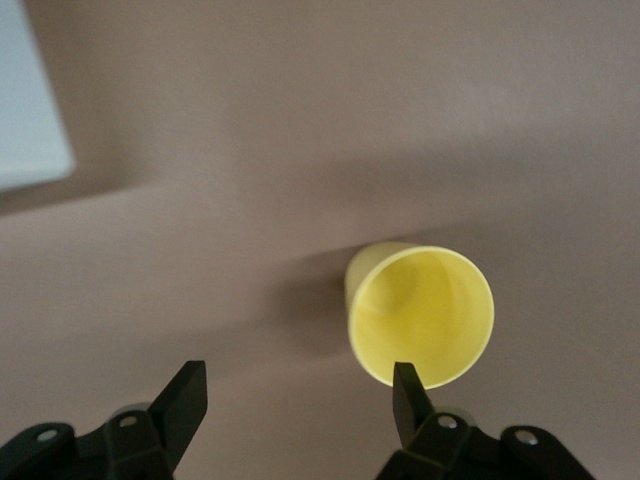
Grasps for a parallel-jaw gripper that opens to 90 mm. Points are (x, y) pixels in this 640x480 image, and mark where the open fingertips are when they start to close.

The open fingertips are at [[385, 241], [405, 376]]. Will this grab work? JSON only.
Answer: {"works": true}

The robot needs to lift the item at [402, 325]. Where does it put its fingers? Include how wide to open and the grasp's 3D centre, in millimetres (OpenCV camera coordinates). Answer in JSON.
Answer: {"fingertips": [[352, 360], [470, 251]], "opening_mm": 90, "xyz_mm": [49, 35, 217]}

